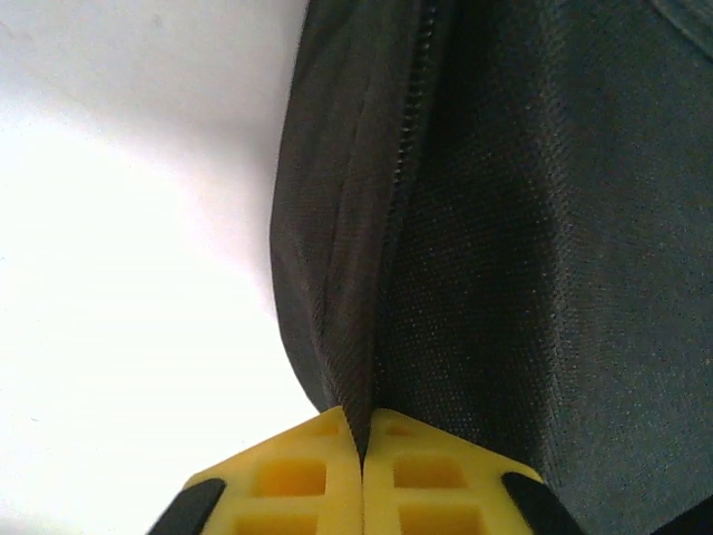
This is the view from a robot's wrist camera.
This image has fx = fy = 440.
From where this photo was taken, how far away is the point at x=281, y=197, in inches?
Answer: 6.5 in or so.
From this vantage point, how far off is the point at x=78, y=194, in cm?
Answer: It's 16.5 cm away.
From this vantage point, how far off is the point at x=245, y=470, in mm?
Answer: I'd estimate 66 mm.
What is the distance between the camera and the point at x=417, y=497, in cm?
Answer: 6.0 cm from the camera.
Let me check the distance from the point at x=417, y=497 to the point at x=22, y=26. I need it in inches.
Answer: I'd say 7.5 in.
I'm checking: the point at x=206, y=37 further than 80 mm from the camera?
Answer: yes
